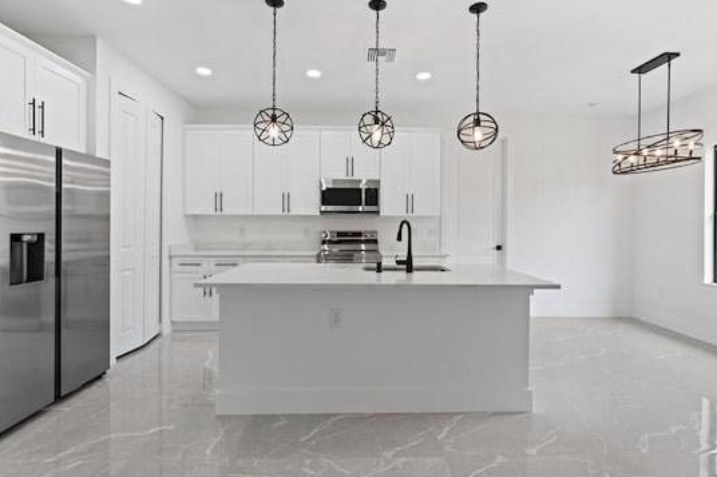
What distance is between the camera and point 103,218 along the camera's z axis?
11.0ft

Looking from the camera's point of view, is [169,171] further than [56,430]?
Yes

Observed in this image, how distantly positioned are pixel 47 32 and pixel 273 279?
2.69 m

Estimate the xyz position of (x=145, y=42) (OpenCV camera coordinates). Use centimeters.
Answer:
(-170, -157, 351)

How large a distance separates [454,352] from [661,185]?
13.3 ft

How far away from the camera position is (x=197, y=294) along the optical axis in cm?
489

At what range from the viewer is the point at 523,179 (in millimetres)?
5663

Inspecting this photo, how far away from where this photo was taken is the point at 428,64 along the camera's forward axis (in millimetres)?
3952

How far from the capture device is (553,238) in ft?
18.8

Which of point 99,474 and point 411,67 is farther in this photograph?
point 411,67

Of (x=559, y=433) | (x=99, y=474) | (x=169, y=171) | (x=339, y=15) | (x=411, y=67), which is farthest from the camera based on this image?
(x=169, y=171)

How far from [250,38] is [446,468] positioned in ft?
10.5

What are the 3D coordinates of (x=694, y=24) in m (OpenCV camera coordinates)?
(2.38, -1.52, 3.05)

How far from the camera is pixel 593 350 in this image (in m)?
4.20

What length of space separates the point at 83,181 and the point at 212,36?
1.43 metres

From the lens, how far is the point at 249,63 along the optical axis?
3948mm

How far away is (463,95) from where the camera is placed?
16.2ft

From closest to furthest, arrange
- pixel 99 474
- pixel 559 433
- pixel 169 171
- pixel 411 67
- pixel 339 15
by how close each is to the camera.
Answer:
pixel 99 474, pixel 559 433, pixel 339 15, pixel 411 67, pixel 169 171

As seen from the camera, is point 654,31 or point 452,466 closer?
point 452,466

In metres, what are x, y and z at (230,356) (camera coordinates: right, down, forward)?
(-0.81, 0.75, 2.85)

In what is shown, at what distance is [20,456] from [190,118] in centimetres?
404

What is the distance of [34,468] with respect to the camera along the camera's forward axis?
86.1 inches

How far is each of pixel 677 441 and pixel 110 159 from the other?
4.32m
